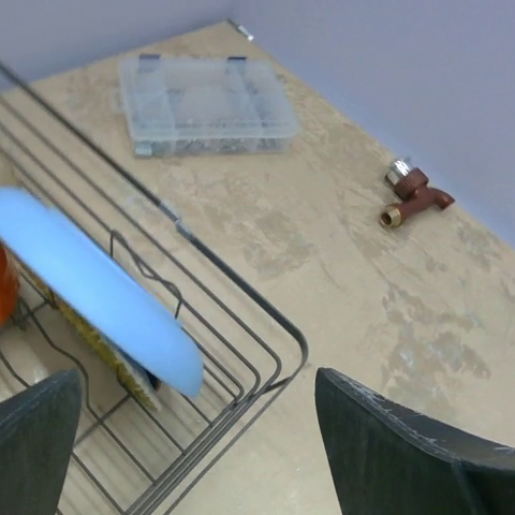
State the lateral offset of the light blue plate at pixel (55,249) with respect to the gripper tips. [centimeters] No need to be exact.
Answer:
left: 7 centimeters
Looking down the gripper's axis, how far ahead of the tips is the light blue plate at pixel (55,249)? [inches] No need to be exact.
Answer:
approx. 4 inches
